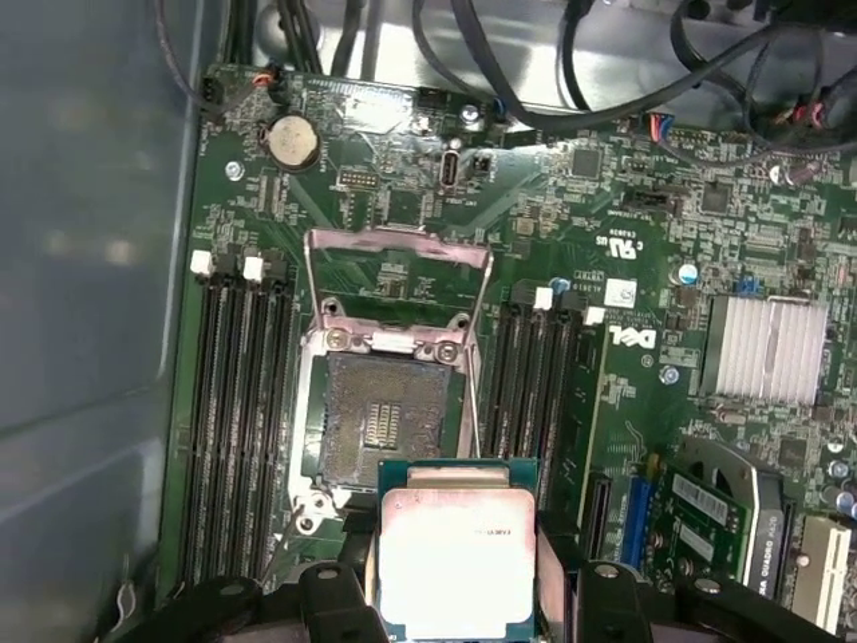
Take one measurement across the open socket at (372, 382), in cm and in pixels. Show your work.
Actual size ≈ 7.6 cm
Edge pixels: (299, 378), (477, 390)
Size in the image = √((477 − 299)² + (390 − 378)²) = 178 px
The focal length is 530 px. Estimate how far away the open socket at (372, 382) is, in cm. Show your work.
Distance from the camera = focal length × actual size ÷ size in the image = 530 × 7.6 ÷ 178 = 22.6 cm
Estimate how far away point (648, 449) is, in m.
0.23
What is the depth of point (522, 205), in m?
0.23
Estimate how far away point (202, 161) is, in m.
0.22
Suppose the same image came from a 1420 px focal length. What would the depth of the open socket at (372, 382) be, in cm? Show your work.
Distance from the camera = focal length × actual size ÷ size in the image = 1420 × 7.6 ÷ 178 = 60.6 cm
